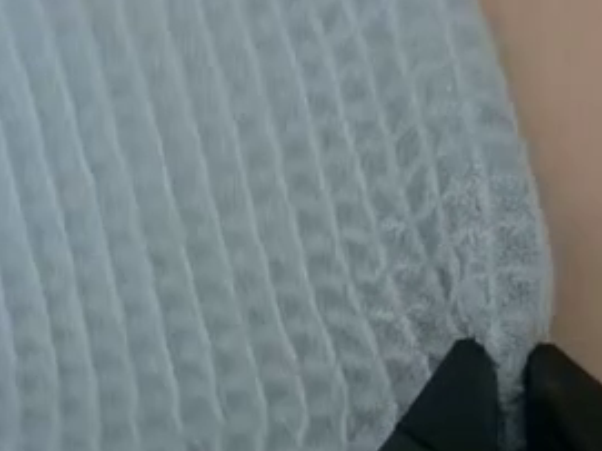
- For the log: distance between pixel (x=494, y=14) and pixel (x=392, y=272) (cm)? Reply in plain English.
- The actual distance between pixel (x=494, y=14) and pixel (x=392, y=272) is close to 5.1 cm.
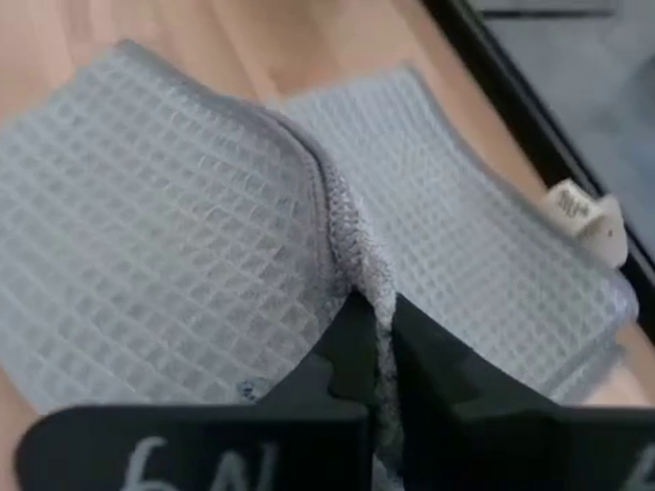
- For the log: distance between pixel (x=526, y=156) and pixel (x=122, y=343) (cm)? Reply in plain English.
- The actual distance between pixel (x=526, y=156) and pixel (x=122, y=343) is close to 25.1 cm.
